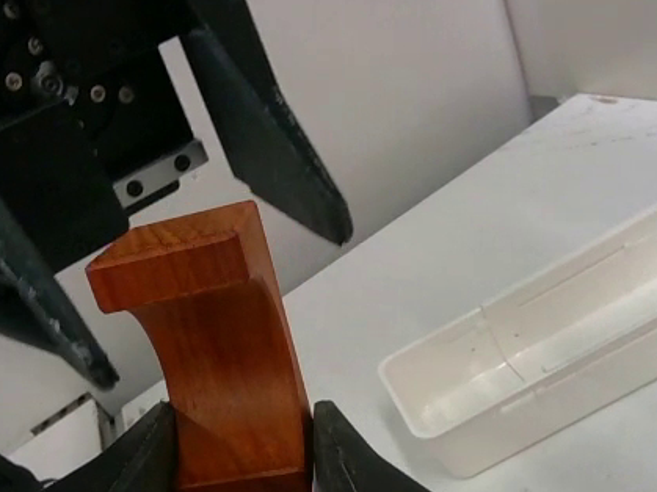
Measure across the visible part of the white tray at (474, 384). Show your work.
Actual size ≈ 10.6 cm
Opposite edges: (562, 262), (634, 389)
Apparent size = √((634 - 562)² + (389 - 262)²) = 146 px
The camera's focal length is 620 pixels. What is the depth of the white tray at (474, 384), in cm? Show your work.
Depth = focal length · actual size / apparent size = 620 · 10.6 / 146 = 45.0 cm
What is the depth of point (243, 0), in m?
0.176
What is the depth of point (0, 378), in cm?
78.8
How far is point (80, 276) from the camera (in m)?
0.762
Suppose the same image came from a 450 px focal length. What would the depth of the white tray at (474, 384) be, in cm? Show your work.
Depth = focal length · actual size / apparent size = 450 · 10.6 / 146 = 32.7 cm
